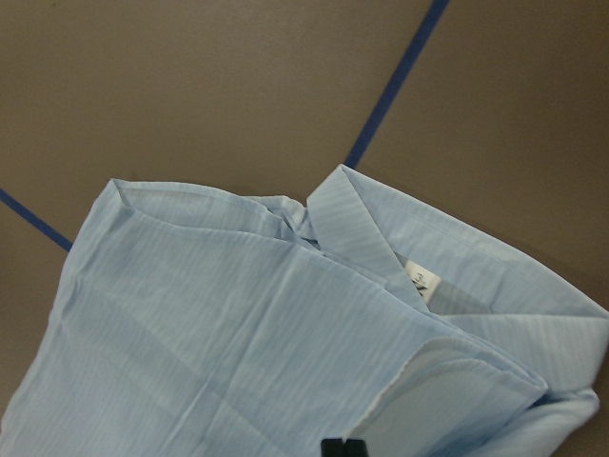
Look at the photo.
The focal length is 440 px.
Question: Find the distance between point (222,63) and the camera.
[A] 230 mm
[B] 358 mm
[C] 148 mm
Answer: B

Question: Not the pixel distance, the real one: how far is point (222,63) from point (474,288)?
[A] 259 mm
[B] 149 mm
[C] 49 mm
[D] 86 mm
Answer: A

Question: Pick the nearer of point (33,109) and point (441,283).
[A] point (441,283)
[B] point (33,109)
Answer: A

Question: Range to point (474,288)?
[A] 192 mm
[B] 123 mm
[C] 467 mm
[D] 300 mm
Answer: D

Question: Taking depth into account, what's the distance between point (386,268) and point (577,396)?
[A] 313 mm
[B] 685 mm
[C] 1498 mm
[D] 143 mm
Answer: D

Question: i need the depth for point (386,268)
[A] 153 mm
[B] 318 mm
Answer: B

